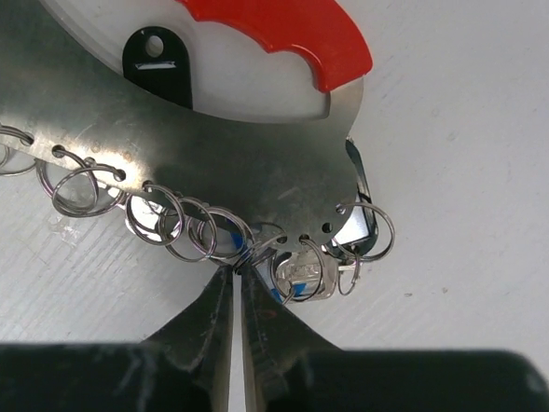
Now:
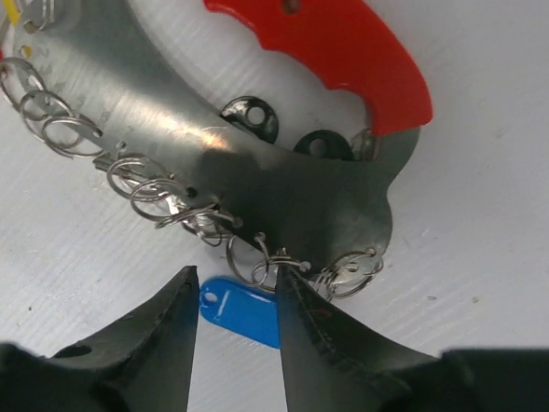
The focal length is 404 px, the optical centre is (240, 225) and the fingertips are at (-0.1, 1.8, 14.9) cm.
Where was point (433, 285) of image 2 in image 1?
[409, 283]
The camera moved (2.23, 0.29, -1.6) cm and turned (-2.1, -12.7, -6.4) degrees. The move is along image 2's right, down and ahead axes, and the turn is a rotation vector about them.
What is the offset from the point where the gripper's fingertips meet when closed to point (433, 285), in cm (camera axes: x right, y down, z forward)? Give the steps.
In image 1: (409, 283)
Lens distortion: small
Corrected for the turn = (409, 283) rotated by (2.1, 12.7, 6.4) degrees = (517, 301)
Disparity in x = 517 - 433 = 84 px
Pixels from centre = 517 - 240 = 277 px
Depth = (focal length * move right - pixels from centre * move ahead) / disparity = (404 * 2.23 - 277 * (-1.6)) / 84 = (900.92 - (-443.2)) / 84 = 1344.12 / 84 = 16.0 cm
Right of the camera = (x - centre x) * depth / focal length = (433 - 240) * 16.0 / 404 = 7.6 cm
Down from the camera = (y - centre y) * depth / focal length = (285 - 225) * 16.0 / 404 = 2.4 cm
From the fingertips = (right, down, depth) - fingertips = (7.6, 2.4, 16.0) - (-0.1, 1.8, 14.9) = (7.7, 0.6, 1.1) cm
Between the fingers? no
